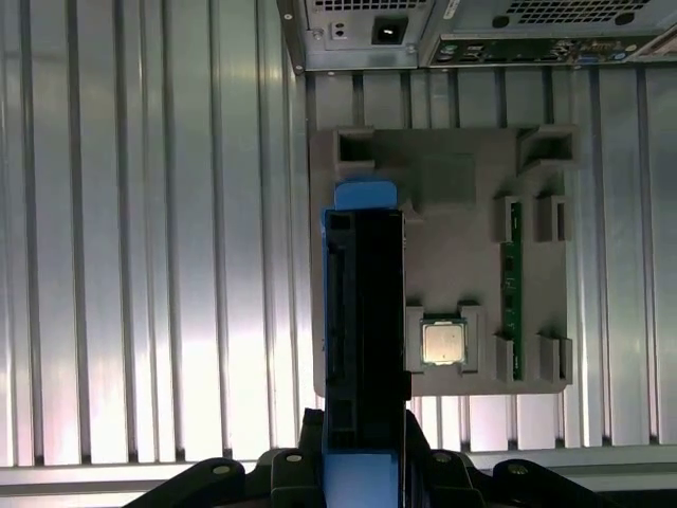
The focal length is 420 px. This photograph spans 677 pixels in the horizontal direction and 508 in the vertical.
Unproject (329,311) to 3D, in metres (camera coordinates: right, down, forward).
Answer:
(-0.003, 0.016, 0.125)

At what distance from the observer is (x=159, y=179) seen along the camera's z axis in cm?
34.6

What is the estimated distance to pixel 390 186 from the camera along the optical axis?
125 mm

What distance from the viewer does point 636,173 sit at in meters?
0.346

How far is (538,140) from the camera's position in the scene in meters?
0.321

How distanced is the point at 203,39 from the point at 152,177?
122 millimetres

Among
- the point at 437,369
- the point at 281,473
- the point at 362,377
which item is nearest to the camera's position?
the point at 281,473

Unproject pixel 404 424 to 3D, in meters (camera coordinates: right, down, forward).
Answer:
(0.020, 0.049, 0.124)

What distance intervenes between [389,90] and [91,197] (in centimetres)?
26.4

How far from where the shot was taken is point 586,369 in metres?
0.349

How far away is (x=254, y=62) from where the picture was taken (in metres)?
0.345

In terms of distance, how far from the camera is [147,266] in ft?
1.136

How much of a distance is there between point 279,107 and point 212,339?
20.0 centimetres

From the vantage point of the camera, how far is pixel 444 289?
0.339 m

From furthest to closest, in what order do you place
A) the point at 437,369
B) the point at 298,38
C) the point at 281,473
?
the point at 437,369, the point at 298,38, the point at 281,473

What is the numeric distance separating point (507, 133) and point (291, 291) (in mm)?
219

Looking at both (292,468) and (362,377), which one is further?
(362,377)

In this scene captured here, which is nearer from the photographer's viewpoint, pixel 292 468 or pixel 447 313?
pixel 292 468

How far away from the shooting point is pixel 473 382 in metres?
0.337

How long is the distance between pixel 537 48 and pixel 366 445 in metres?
0.314

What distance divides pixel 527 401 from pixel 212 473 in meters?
0.319

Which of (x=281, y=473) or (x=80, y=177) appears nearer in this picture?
(x=281, y=473)

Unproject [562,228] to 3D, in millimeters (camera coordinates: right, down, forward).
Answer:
(172, -24, 321)
